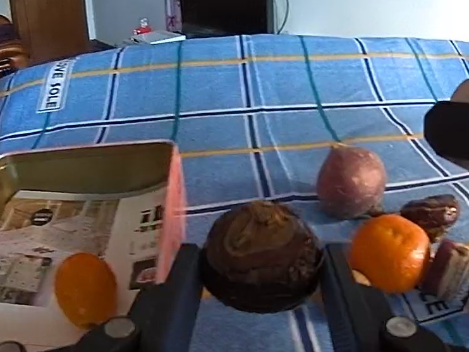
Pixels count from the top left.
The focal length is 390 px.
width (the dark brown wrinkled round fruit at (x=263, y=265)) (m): 0.035
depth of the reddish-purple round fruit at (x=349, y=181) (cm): 23.6
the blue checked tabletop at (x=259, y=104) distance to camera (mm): 417
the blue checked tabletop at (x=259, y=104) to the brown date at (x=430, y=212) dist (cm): 23.9
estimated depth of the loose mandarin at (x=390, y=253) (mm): 187
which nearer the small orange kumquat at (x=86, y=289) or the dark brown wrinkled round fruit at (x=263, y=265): dark brown wrinkled round fruit
